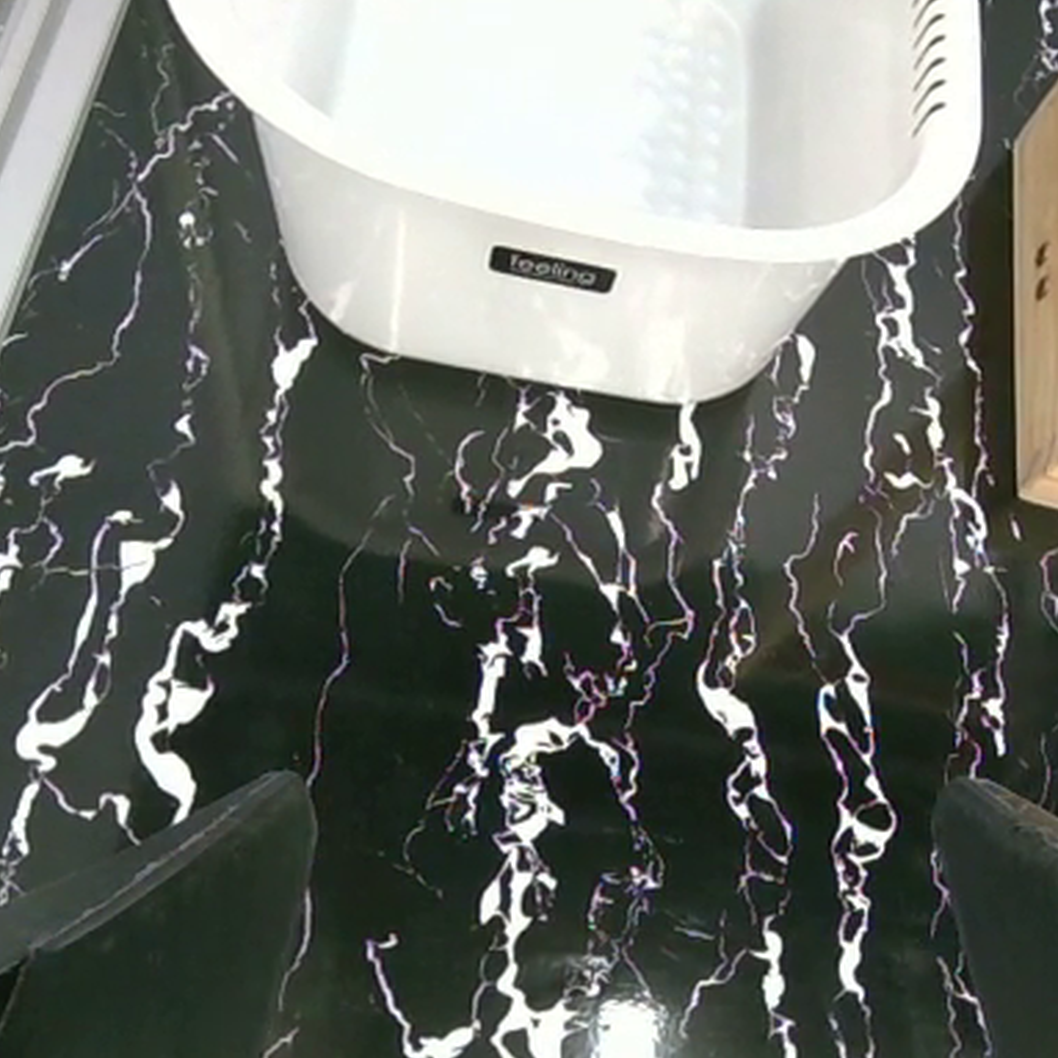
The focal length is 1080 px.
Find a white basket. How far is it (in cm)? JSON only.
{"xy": [473, 222], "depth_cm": 37.5}
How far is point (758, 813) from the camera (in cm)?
44.8
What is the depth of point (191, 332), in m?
0.459
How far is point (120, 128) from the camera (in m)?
0.485
